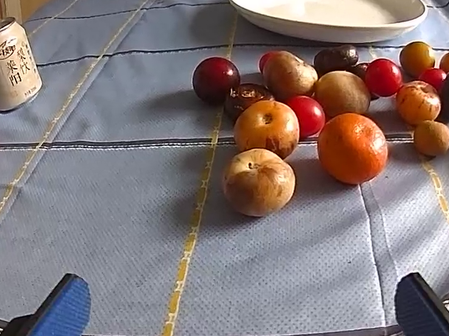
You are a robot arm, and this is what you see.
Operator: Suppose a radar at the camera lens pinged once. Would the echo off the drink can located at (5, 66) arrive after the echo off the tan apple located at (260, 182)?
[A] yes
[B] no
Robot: [A]
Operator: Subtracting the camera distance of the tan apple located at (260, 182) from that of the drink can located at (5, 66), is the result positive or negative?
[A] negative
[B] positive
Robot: [B]
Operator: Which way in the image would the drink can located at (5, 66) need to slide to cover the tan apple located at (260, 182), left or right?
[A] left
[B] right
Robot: [B]
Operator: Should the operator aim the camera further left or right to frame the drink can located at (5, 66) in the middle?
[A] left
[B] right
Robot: [A]
